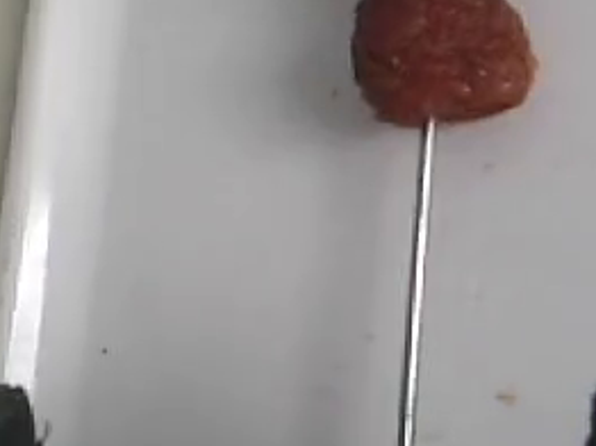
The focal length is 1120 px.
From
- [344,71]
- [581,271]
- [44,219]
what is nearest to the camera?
[581,271]

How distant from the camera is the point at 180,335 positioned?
0.706ft

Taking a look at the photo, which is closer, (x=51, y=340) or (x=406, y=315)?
(x=406, y=315)

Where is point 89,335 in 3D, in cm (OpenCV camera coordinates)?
(-4.1, 2.2, 22.5)

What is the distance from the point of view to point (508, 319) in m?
0.185

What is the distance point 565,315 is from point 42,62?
0.394 feet

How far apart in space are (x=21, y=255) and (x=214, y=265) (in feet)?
0.138

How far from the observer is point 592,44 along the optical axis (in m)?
0.186

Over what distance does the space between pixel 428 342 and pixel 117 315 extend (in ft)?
0.217

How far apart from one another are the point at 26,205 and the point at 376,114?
0.077 meters

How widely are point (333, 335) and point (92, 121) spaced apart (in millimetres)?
72

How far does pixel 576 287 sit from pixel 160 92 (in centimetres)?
9.4

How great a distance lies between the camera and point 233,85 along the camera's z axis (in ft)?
0.720

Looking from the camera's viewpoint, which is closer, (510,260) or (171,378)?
(510,260)

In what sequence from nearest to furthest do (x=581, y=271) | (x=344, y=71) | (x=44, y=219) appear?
(x=581, y=271) < (x=344, y=71) < (x=44, y=219)

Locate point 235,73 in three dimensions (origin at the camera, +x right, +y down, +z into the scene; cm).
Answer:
(-1.2, -2.9, 22.0)

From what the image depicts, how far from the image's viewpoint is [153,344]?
21.8 centimetres

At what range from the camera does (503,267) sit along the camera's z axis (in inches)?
7.37

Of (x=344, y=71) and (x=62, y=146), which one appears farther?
(x=62, y=146)

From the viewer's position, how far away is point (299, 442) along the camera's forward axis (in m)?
0.200

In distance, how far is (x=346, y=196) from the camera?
20.3cm

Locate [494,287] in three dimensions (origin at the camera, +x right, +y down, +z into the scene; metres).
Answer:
(0.033, 0.011, 0.187)

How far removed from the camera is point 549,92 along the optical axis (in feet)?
0.617
